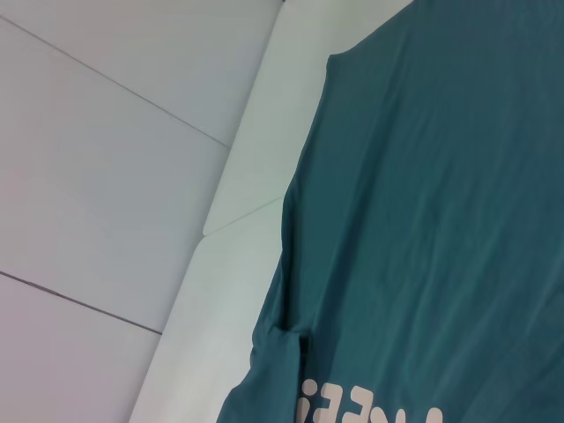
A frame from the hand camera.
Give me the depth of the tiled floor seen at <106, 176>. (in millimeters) Approx. 923 millimeters.
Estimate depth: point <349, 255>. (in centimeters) Approx. 50.2 centimeters.
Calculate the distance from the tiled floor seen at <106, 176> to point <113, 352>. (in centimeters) Approx. 29.6 centimeters.
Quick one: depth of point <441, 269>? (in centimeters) Approx. 39.5 centimeters.
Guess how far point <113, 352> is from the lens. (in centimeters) Approx. 87.8 centimeters.
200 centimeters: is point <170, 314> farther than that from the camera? No.
